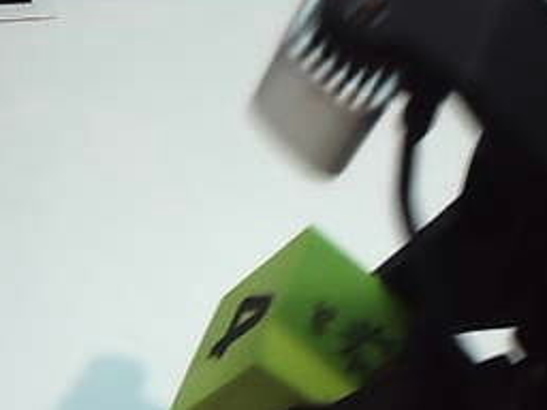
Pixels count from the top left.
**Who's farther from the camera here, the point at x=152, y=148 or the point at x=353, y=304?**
The point at x=152, y=148 is more distant.

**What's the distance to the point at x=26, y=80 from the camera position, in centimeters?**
Depth: 55.6 centimeters.

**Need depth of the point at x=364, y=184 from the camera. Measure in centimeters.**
I'd estimate 56.1 centimeters.

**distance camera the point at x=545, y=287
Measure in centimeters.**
It's roughly 22.0 centimeters from the lens.

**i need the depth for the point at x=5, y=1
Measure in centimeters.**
Approximately 59.7 centimeters.

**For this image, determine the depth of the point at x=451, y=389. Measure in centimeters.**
It's 21.2 centimeters away.

